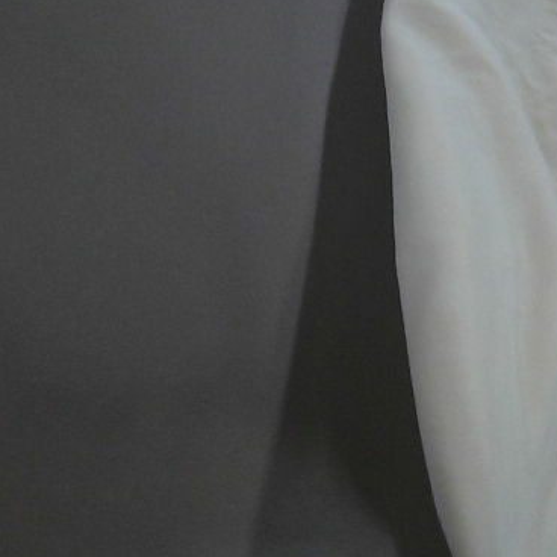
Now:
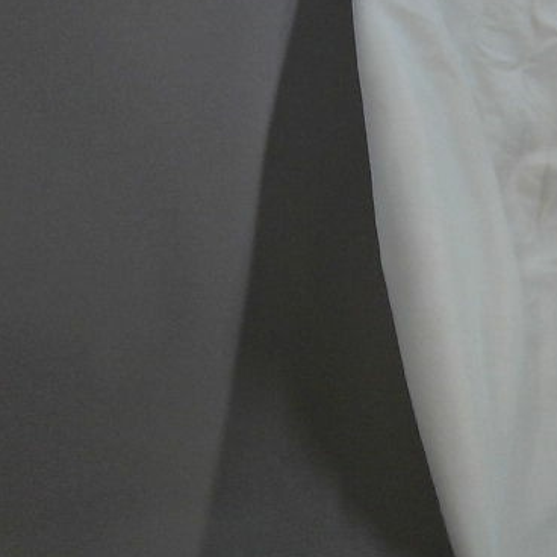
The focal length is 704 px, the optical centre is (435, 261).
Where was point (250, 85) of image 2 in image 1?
[306, 69]
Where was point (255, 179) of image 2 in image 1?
[311, 168]
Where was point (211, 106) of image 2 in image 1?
[265, 91]
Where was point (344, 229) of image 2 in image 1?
hidden
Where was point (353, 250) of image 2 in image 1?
hidden
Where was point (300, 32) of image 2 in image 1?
[358, 13]
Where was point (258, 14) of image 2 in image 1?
out of view
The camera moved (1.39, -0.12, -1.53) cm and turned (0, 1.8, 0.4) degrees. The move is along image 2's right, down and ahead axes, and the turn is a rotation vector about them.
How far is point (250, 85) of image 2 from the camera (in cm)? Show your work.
Match in image 1: (306, 69)
Lens distortion: small
Corrected for the turn = (306, 69) rotated by (0, -1.8, -0.4) degrees = (282, 69)
Disparity in x = 282 - 250 = 32 px
Pixels from centre = 282 - 435 = -153 px
Depth = (focal length · move right - pixels from centre · move ahead) / disparity = (704 · 1.39 - (-153) · (-1.53)) / 32 = (978.56 - 234.09) / 32 = 744.47 / 32 = 23.3 cm
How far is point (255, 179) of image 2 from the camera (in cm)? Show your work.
Match in image 1: (311, 168)
Lens distortion: small
Corrected for the turn = (311, 168) rotated by (0, -1.8, -0.4) degrees = (287, 168)
Disparity in x = 287 - 255 = 32 px
Pixels from centre = 287 - 435 = -148 px
Depth = (focal length · move right - pixels from centre · move ahead) / disparity = (704 · 1.39 - (-148) · (-1.53)) / 32 = (978.56 - 226.44) / 32 = 752.12 / 32 = 23.5 cm
